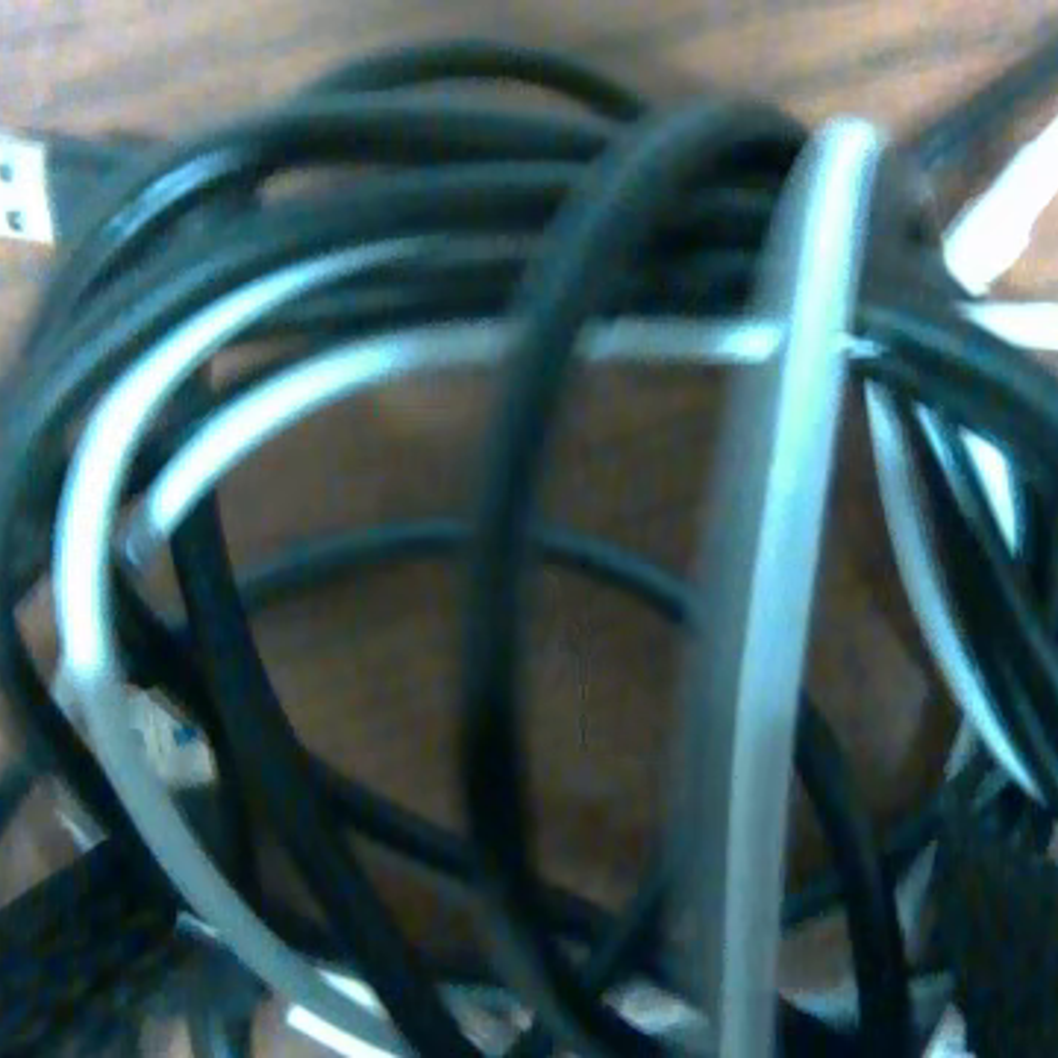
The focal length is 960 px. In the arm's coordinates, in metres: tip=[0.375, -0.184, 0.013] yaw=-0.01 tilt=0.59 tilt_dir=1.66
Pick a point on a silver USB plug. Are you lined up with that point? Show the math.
Silver USB plug: pixel (10, 189)
Where the gripper would land: (554, 827)
Error right in the picture ≈ -0.075 m
Error up in the picture ≈ 0.082 m
Picture right, in the arm's axes = (cos(yaw), sin(yaw)) = (cos(-0.01), sin(-0.01)) = (1.000, -0.010)
Picture up, in the arm's axes = (-sin(yaw), cos(yaw)) = (0.010, 1.000)
Move = error right × picture right + error up × picture up = -0.075 × (1.000, -0.010) + 0.082 × (0.010, 1.000) = (-0.074, 0.083) m
Target = tip + move = (0.375, -0.184) + (-0.074, 0.083) = (0.301, -0.101) m
Length of the move = √((-0.074)² + 0.083²) = 0.111 m
Lined up (within 0.02 m)? 0.111 ≥ 0.02, so no
